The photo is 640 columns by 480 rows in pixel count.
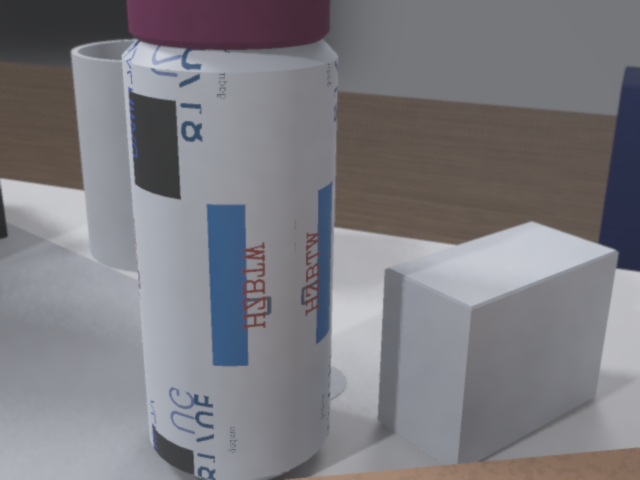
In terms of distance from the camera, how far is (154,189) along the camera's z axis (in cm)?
22.3

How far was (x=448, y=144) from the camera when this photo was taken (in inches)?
149.22

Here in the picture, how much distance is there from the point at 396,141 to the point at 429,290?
11.879 ft

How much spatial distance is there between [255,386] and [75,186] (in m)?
3.027

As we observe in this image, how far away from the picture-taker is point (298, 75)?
0.212 metres

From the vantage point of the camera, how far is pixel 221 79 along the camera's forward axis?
20.5 cm

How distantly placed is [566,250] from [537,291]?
0.032 m

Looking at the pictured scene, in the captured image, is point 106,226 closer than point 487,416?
No

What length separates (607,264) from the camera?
0.284 meters

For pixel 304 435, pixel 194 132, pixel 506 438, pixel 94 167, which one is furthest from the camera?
pixel 94 167

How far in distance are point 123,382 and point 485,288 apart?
5.73 inches

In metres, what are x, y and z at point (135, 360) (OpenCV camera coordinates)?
(-0.075, 0.049, 0.329)

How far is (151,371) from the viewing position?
25.1 centimetres

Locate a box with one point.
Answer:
(492, 339)

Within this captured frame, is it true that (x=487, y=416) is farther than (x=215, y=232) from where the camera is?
Yes

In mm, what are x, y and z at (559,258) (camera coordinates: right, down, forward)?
(82, 6, 279)

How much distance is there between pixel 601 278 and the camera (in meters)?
0.284

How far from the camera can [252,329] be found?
0.760 ft
